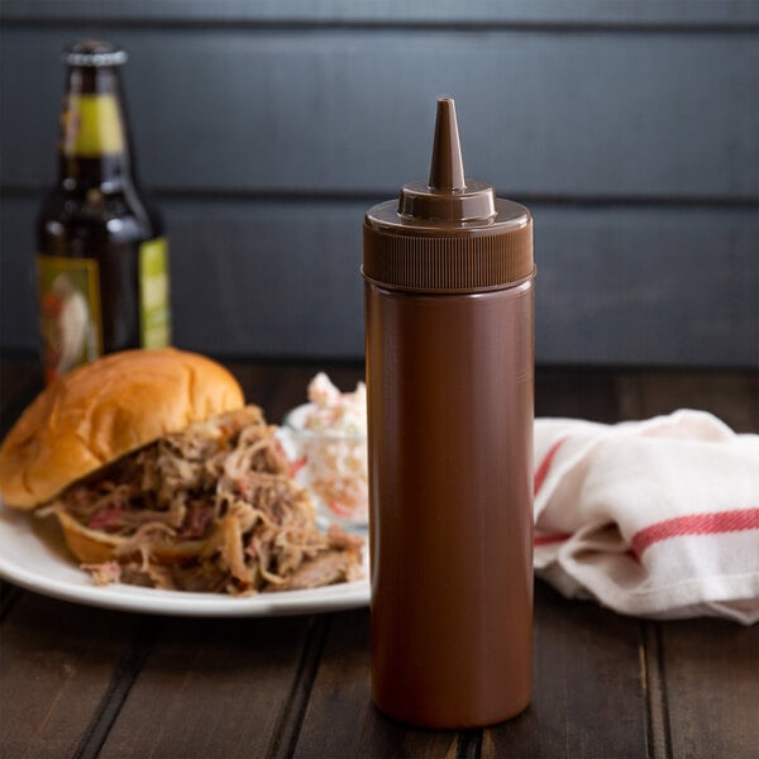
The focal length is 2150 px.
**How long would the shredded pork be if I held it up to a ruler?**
~115 millimeters

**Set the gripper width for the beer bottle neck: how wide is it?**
~32 millimeters

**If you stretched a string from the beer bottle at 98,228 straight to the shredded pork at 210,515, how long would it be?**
~256 millimeters

